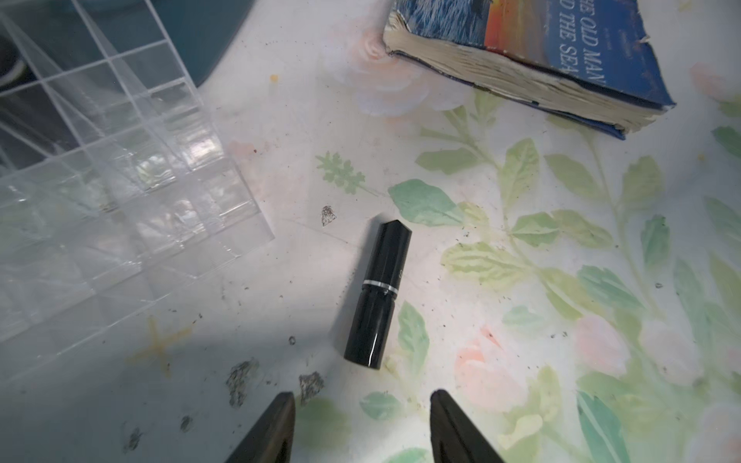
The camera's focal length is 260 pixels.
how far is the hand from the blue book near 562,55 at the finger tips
roughly 24.5 centimeters
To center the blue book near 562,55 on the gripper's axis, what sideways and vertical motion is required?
right by 14.2 centimeters / up by 11.9 centimeters
